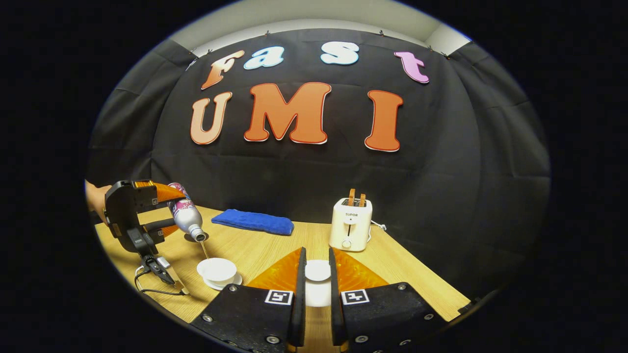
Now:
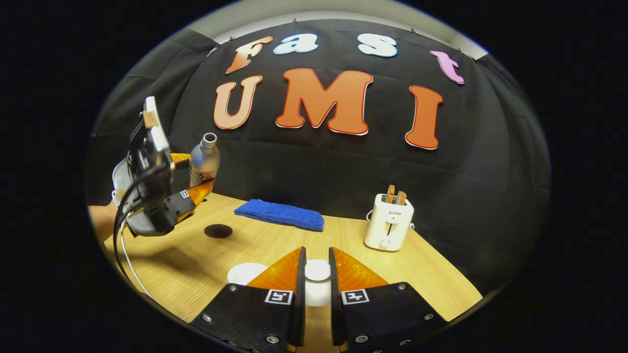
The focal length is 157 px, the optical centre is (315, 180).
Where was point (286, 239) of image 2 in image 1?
[255, 243]
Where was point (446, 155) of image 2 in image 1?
[409, 155]
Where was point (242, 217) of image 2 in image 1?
[218, 225]
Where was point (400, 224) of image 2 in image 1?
[358, 225]
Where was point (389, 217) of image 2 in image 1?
[346, 218]
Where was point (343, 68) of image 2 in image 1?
[304, 80]
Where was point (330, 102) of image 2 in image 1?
[292, 115]
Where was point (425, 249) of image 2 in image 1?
[392, 248]
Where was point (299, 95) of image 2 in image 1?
[263, 110]
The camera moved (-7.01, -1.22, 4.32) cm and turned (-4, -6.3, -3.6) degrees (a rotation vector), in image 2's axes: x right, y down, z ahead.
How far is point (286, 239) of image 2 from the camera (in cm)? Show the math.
Same point in image 1: (255, 243)
Lens distortion: too large to triangulate
Depth by eye ≈ 44.6 cm
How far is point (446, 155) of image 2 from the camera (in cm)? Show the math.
Same point in image 1: (409, 155)
Lens distortion: too large to triangulate
Depth by eye ≈ 44.8 cm
